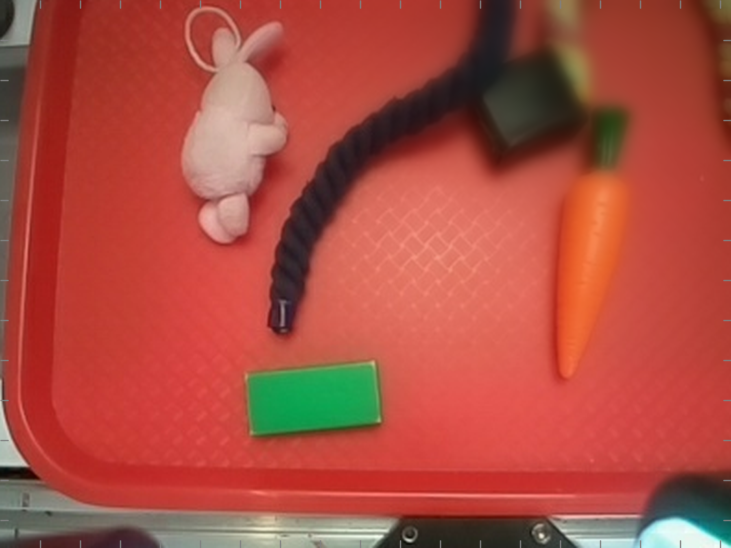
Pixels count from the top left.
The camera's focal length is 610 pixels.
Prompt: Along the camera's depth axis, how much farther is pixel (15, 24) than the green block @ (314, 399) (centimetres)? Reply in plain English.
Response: My estimate is 6.0 centimeters.

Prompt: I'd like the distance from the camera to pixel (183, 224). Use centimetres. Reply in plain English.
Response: Looks like 30.0 centimeters.

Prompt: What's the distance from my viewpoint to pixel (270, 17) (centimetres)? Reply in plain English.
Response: It's 31.9 centimeters away.

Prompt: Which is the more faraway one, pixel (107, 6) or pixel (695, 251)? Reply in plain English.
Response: Looks like pixel (107, 6).

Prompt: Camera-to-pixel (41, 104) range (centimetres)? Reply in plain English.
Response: The depth is 30.5 centimeters.

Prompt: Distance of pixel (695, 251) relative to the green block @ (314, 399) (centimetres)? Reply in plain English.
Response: The distance is about 19.3 centimeters.

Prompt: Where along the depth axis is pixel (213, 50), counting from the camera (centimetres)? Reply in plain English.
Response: Roughly 31.3 centimeters.

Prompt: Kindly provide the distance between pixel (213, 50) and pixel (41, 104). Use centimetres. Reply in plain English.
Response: Around 8.6 centimeters, point to point.

